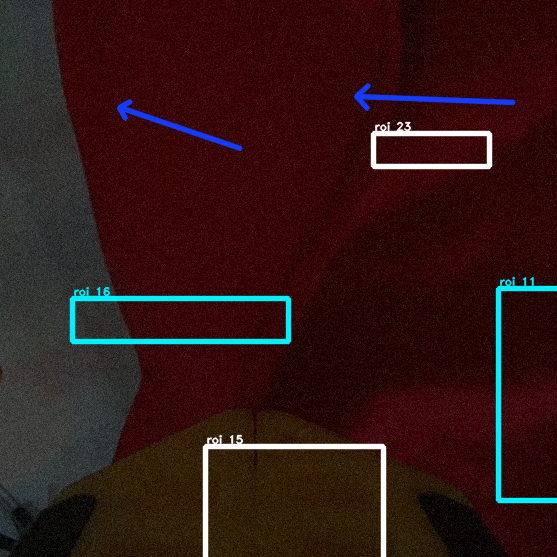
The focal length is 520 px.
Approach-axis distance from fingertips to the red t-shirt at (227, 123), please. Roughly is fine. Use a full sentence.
The forward offset of the red t-shirt at (227, 123) from the gripper's fingertips along the tool axis is 54 millimetres.
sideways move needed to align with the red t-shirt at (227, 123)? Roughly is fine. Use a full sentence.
The off-center distance of the red t-shirt at (227, 123) from the gripper centerline is 6 millimetres to the left.
